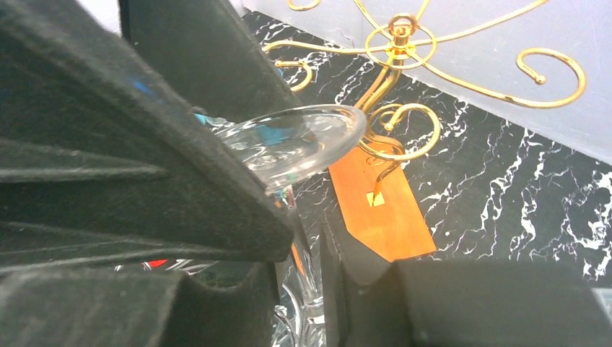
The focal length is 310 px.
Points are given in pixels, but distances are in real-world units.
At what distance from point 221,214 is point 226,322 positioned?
0.025 m

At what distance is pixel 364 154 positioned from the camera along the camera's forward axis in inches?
22.05

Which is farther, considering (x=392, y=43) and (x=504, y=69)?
(x=504, y=69)

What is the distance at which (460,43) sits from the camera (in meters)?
0.533

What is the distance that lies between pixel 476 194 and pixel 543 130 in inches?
6.98

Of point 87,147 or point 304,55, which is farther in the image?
point 304,55

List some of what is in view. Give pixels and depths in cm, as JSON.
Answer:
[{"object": "rack", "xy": [400, 30], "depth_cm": 24.9}]

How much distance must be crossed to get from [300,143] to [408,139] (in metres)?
0.524

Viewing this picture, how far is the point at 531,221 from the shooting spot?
0.484 m

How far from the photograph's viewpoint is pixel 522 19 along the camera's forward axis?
0.445 metres

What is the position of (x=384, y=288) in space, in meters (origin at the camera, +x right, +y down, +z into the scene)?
(0.015, 0.022, 0.061)

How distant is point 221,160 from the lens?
2.50 inches

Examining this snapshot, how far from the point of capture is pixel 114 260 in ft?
0.226

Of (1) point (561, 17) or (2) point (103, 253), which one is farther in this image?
(1) point (561, 17)

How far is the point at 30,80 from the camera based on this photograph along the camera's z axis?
0.049 m

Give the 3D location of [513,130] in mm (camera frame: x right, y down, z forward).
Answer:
(376, -84, 564)

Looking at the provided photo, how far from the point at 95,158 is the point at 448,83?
658mm

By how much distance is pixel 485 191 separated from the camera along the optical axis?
0.517m
